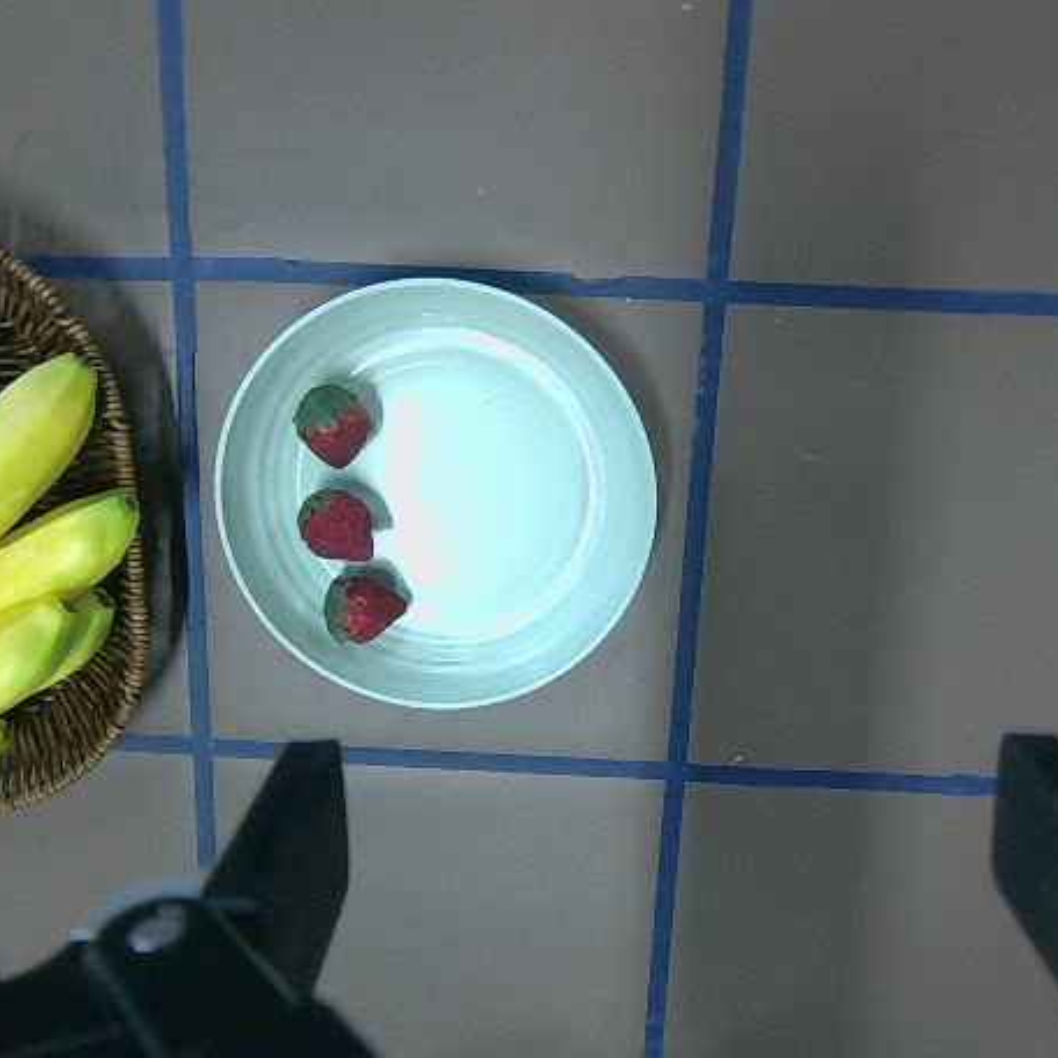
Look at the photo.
Q: I need the width of the plate near (537, 479).
A: Roughly 0.198 meters.
Q: Estimate how far from the lens the plate near (537, 479) is.
A: Roughly 0.498 meters.
Q: Using depth, how far is the plate near (537, 479) from the basket near (73, 736)?
A: Roughly 0.252 meters.
